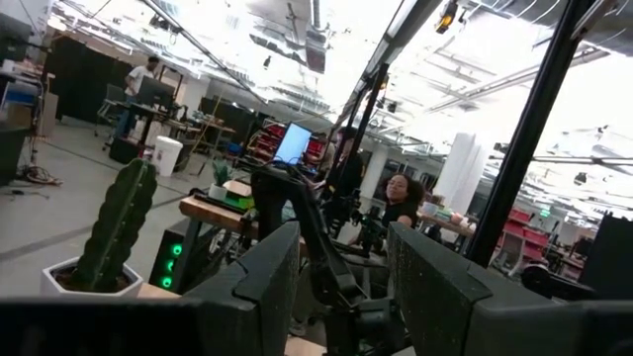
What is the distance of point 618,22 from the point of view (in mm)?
2038

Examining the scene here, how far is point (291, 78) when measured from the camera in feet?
18.32

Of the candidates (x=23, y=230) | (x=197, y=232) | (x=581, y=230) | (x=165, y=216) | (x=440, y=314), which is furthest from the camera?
(x=581, y=230)

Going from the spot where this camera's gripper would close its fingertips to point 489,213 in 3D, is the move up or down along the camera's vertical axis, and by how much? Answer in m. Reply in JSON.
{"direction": "down", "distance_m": 0.045}

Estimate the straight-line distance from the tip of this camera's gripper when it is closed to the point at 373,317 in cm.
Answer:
45.7

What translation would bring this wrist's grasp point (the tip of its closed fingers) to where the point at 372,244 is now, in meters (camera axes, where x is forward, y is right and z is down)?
(1.608, 0.278, 0.326)

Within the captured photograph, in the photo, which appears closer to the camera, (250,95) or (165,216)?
(165,216)

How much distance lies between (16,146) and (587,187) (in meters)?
7.19

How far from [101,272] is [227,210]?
1.23 meters

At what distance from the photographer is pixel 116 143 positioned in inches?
203.39

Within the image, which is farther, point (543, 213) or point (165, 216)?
point (543, 213)

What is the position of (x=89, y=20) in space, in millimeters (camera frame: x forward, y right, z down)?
(5219, -3777, -2642)

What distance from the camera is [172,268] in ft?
6.61

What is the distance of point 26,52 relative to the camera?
3463 mm

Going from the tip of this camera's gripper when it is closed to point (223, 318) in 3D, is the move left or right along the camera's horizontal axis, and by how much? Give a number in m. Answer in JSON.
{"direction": "left", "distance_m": 0.022}

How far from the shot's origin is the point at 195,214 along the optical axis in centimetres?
158.7

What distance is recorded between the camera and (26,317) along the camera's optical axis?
0.111 ft

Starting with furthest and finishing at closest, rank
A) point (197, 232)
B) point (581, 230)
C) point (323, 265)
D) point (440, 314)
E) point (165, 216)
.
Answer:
point (581, 230)
point (165, 216)
point (197, 232)
point (323, 265)
point (440, 314)

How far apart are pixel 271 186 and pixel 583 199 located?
19.047 ft

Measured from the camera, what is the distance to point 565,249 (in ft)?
15.87

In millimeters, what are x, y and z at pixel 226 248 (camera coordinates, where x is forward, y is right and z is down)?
(2728, -789, 582)

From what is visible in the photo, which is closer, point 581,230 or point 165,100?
point 581,230

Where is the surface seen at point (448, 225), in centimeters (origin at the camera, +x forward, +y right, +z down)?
(349.7, 142.3, 49.8)

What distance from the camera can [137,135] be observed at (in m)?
5.51

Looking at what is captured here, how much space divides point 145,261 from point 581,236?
18.966 ft

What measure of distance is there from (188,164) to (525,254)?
602.3cm

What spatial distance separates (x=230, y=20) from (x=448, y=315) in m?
5.95
